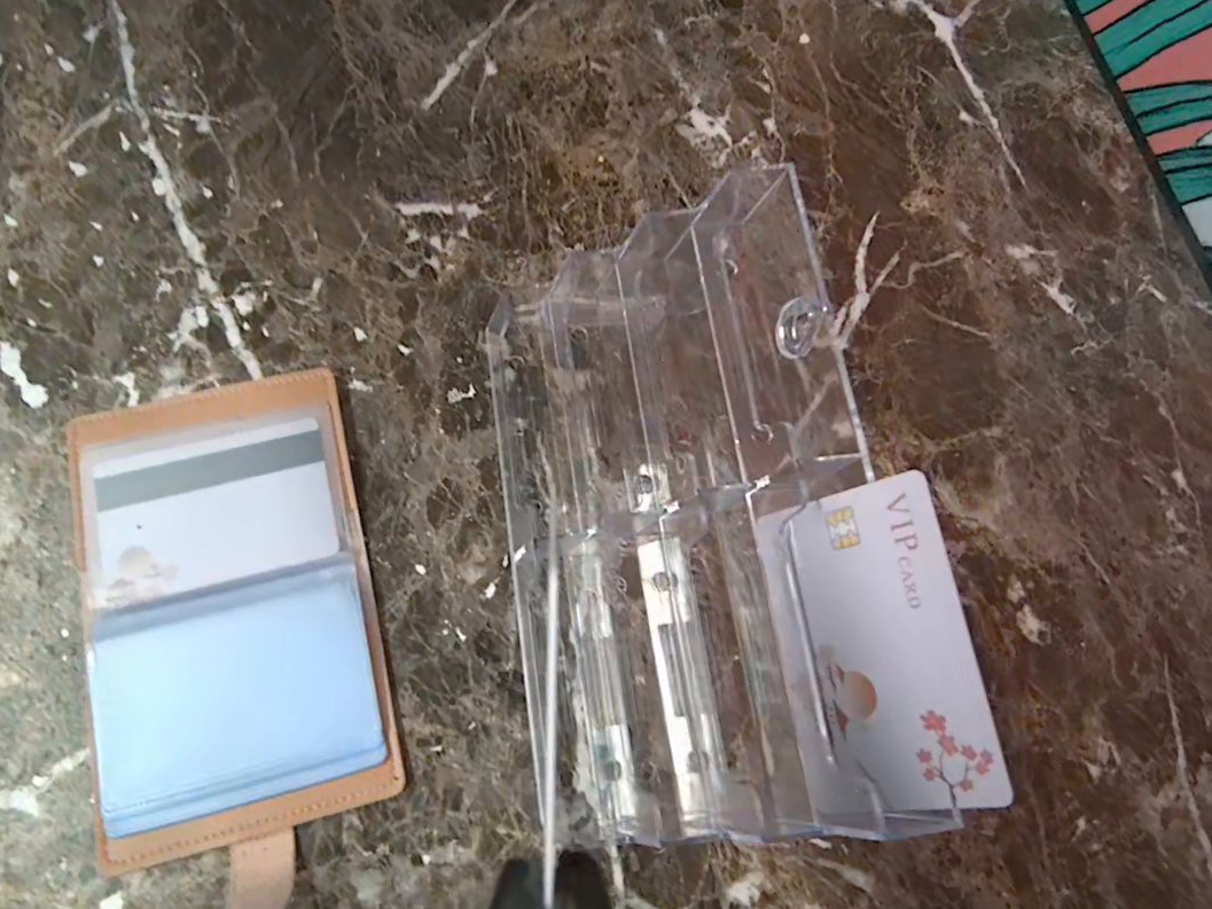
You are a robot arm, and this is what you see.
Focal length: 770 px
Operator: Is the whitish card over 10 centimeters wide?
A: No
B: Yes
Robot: A
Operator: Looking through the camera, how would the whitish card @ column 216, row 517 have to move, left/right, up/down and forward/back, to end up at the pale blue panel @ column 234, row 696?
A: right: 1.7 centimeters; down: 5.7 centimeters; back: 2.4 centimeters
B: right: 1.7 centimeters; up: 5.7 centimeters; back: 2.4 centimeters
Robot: A
